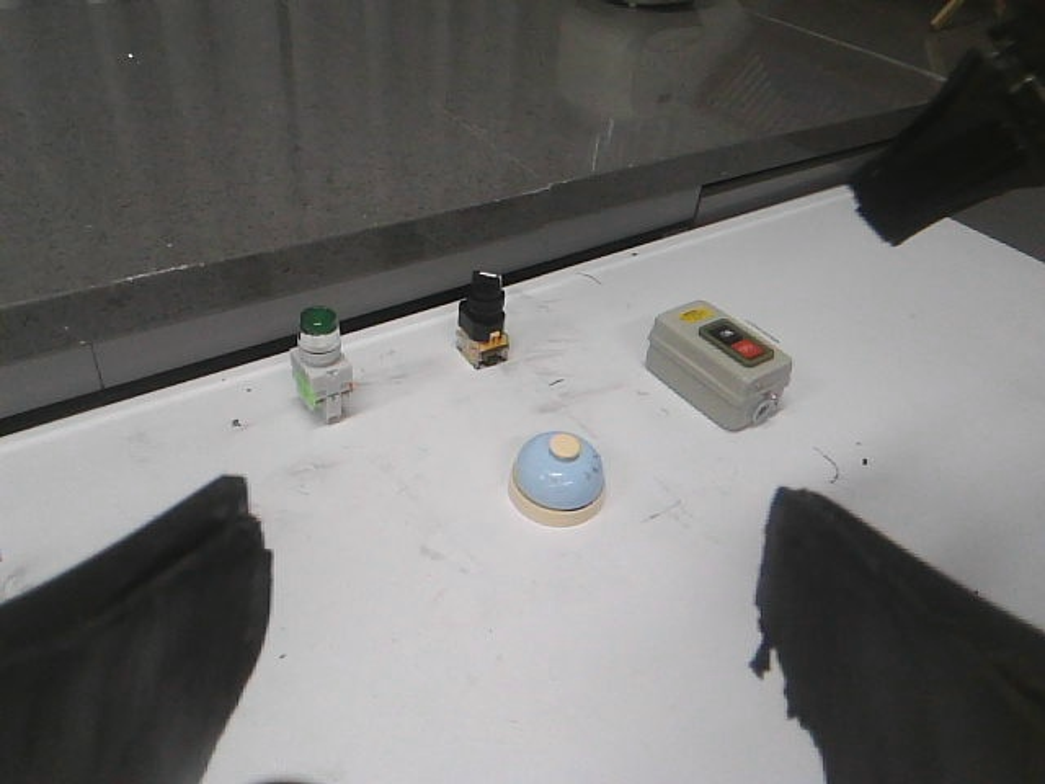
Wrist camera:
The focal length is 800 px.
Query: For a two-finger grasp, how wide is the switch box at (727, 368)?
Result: I'd put it at 2.9 in.
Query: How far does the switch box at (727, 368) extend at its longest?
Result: 4.2 in end to end.
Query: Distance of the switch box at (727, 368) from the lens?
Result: Around 22.6 in.
